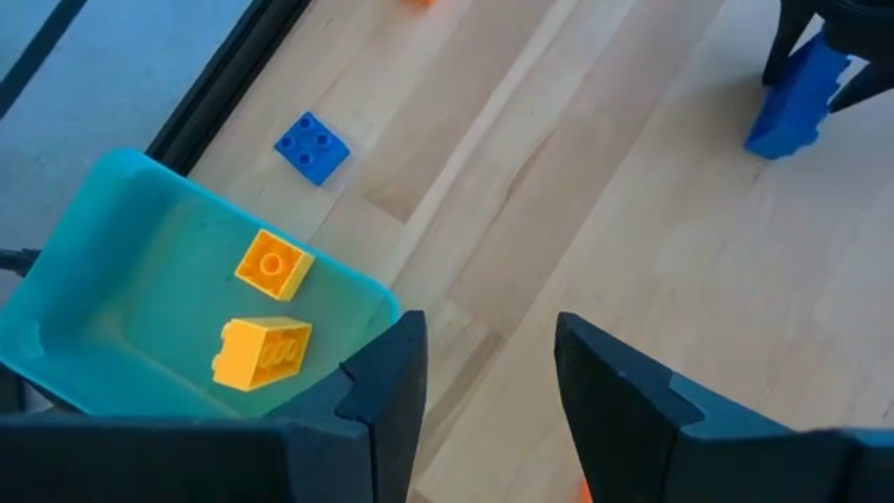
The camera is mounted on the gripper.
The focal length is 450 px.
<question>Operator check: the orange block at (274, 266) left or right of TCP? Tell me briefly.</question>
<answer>I'd say left.</answer>
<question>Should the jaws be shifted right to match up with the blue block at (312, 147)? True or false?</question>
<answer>false</answer>
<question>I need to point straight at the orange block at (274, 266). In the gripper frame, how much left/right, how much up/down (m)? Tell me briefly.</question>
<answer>It's 0.119m left and 0.045m down in the gripper's frame.</answer>
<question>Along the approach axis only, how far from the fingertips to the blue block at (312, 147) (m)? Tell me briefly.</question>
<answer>The blue block at (312, 147): 0.193m.</answer>
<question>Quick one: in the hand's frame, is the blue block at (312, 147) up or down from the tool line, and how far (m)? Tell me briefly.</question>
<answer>0.023m up.</answer>
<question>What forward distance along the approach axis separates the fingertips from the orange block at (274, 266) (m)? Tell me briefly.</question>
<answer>Approx. 0.161m.</answer>
